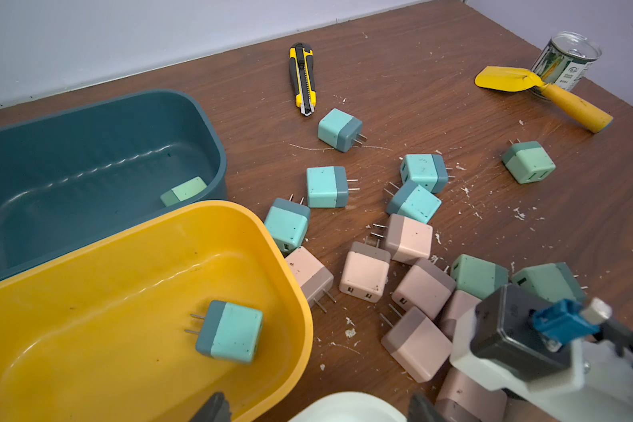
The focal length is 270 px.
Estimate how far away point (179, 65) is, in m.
0.44
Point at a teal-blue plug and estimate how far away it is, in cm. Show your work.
Position in the image: (413, 203)
Edges: (393, 195), (438, 206)
Span in pixels = √((438 − 393)² + (206 − 195)²) = 46 px
True span ≈ 5.1 cm
Depth = focal length × true span ÷ span in pixels = 270 × 5.1 ÷ 46 = 29.9 cm
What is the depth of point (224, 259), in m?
0.27
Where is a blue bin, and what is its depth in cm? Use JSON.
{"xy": [42, 185], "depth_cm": 30.1}
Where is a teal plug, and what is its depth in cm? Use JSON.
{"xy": [229, 335], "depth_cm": 21.5}
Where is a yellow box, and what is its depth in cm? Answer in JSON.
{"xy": [72, 375], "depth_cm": 21.8}
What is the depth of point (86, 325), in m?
0.24
